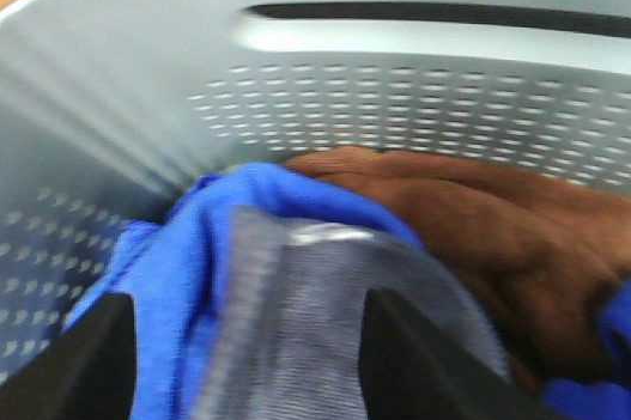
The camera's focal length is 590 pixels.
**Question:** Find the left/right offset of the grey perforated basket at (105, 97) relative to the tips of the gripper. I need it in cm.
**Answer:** left 4.2 centimetres

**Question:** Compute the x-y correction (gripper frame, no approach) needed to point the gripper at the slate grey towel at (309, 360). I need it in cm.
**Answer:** right 2.1 centimetres and down 5.0 centimetres

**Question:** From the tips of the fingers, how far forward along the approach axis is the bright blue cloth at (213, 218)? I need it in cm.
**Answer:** 8.4 centimetres

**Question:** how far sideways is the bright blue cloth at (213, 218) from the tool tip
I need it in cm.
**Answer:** left 1.0 centimetres

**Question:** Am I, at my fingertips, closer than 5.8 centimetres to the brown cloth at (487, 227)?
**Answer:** no

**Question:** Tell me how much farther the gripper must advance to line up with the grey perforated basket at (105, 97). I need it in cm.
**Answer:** 8.0 centimetres

